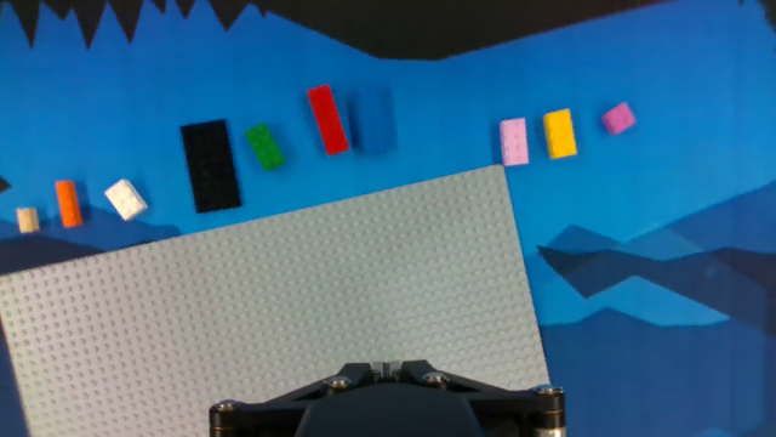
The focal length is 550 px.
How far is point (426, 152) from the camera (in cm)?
41.2
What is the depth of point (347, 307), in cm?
40.6
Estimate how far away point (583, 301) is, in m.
0.41
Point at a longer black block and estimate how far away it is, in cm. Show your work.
Position in the image: (207, 164)
Edge pixels: (202, 123), (219, 209)
Size in pixels = √((219 - 202)² + (209 - 123)²) = 88 px
Physical size ≈ 6.4 cm
Distance = focal length × physical size / size in pixels = 550 × 6.4 / 88 = 40.0 cm
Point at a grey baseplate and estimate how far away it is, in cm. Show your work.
Position in the image: (303, 279)
Edge pixels: (18, 383), (525, 273)
Size in pixels = √((525 - 18)² + (383 - 273)²) = 519 px
Physical size ≈ 37.9 cm
Distance = focal length × physical size / size in pixels = 550 × 37.9 / 519 = 40.2 cm
